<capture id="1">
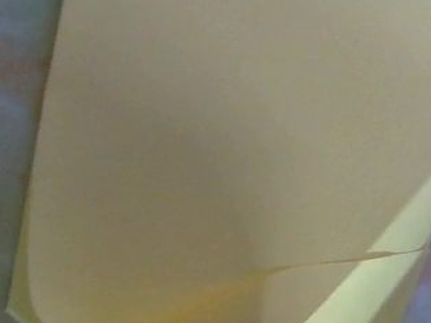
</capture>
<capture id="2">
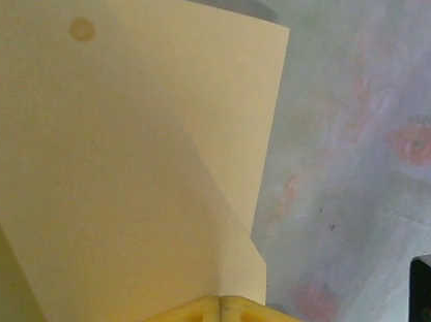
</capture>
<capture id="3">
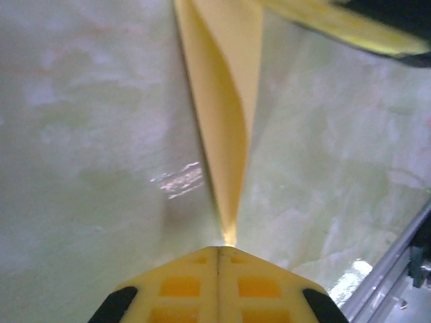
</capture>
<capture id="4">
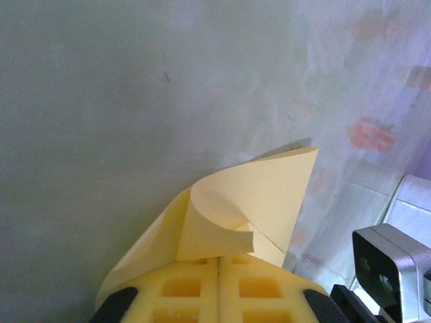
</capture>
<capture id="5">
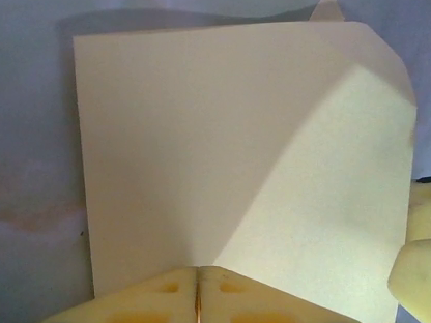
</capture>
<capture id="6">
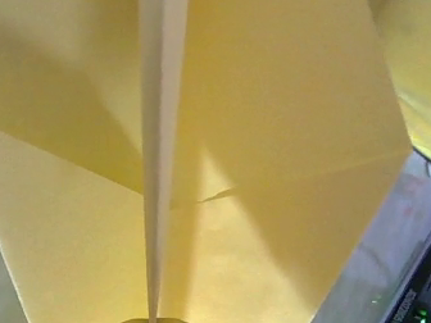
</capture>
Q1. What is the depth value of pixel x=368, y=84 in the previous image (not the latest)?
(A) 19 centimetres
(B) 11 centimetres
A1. B

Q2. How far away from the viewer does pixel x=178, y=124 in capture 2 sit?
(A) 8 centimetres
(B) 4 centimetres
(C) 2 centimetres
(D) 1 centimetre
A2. A

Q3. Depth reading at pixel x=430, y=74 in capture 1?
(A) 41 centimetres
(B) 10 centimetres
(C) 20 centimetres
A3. B

